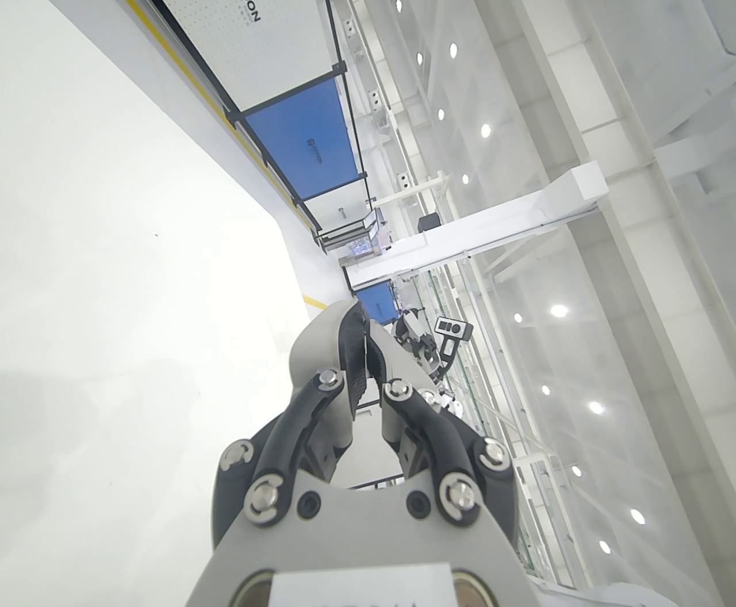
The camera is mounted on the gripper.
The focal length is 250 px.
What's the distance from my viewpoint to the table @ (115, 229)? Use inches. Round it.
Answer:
That's 9 in.
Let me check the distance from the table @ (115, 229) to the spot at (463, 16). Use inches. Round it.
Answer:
approx 201 in
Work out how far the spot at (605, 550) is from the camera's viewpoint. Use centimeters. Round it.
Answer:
Looks like 351 cm.
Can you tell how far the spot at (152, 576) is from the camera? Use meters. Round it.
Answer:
Estimated at 0.18 m.
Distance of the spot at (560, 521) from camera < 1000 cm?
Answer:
yes
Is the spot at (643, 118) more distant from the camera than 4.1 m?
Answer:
no
